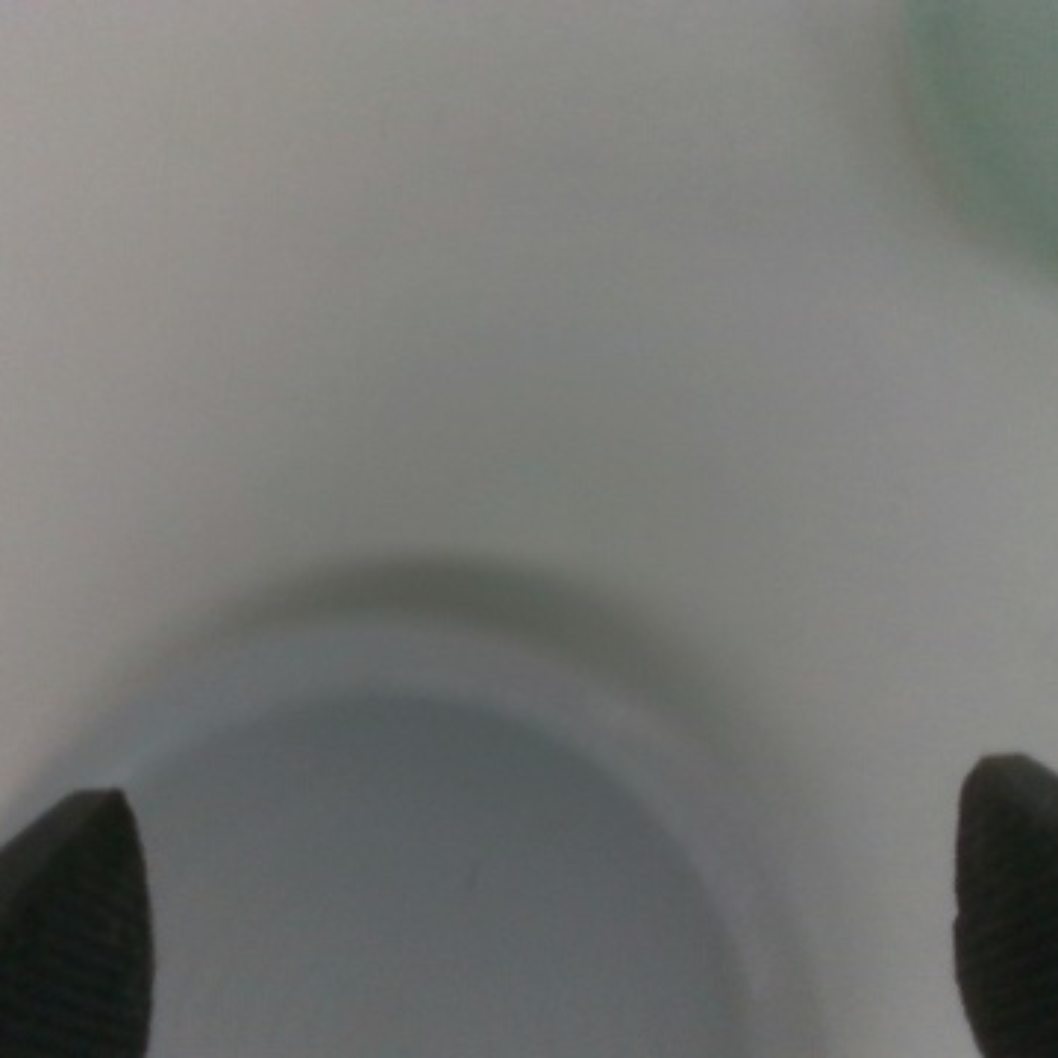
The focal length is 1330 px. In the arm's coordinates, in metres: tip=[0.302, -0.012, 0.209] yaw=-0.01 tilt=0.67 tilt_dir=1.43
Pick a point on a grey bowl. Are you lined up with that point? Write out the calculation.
Grey bowl: at (436, 865)
Going straight down, the gripper lands at: (471, 918)
Offset right in the image ≈ -0.007 m
Offset up in the image ≈ 0.012 m
Image right, in the arm's axes = (cos(yaw), sin(yaw)) = (cos(-0.01), sin(-0.01)) = (1.000, -0.010)
Image up, in the arm's axes = (-sin(yaw), cos(yaw)) = (0.010, 1.000)
Move = offset right × image right + offset up × image up = -0.007 × (1.000, -0.010) + 0.012 × (0.010, 1.000) = (-0.007, 0.012) m
New position = tip + move = (0.302, -0.012) + (-0.007, 0.012) = (0.295, 0.000) m
Distance to move = √((-0.007)² + 0.012²) = 0.014 m
Lined up (within 0.02 m)? 0.014 < 0.02, so yes
